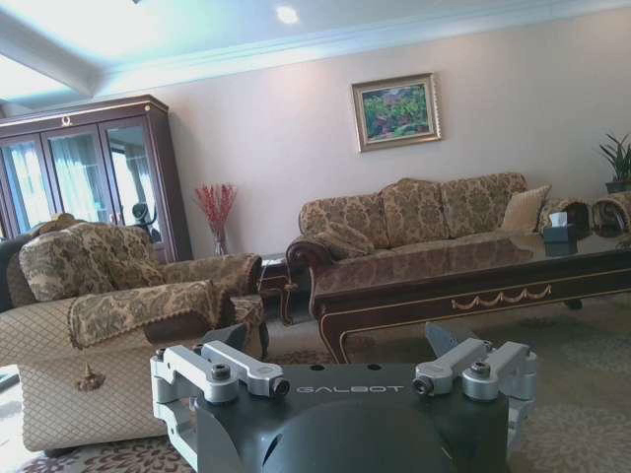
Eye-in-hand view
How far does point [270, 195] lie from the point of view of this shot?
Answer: 3.79 m
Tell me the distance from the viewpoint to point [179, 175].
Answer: 3.78 m
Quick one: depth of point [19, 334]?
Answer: 1.45 m
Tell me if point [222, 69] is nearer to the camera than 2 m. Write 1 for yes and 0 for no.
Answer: 0
